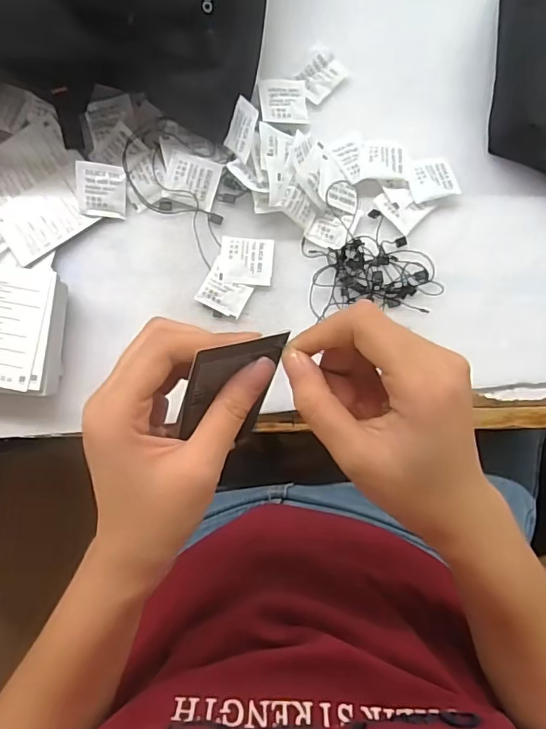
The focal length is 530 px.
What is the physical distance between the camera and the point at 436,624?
13.06 inches

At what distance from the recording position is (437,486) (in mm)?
224

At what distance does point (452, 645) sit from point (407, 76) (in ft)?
1.44

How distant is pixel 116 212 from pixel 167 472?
0.28 meters

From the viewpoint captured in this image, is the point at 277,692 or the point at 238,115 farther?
the point at 238,115

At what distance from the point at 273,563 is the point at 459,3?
47.5 centimetres

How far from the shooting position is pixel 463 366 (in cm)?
22.1

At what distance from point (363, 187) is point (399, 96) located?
9.0cm

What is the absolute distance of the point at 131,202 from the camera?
0.44 metres

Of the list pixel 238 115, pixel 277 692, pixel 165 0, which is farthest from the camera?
pixel 238 115

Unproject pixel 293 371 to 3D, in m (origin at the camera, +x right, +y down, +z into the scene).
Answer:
(0.010, 0.003, 0.237)

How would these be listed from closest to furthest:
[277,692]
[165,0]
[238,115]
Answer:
[277,692] → [165,0] → [238,115]

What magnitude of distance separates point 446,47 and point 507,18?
0.159ft

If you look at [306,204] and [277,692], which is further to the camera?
[306,204]

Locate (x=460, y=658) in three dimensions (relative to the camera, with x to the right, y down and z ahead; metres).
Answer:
(0.115, 0.180, 0.316)

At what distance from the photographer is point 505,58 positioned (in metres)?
0.42

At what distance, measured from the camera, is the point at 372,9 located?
45.7cm

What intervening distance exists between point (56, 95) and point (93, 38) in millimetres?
51

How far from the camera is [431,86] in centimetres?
44.9

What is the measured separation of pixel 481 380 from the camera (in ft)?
1.41

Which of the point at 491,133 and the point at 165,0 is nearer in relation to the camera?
the point at 165,0

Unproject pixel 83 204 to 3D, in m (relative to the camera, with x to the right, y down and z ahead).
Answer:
(-0.154, -0.130, 0.438)

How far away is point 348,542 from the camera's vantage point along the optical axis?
1.239 feet
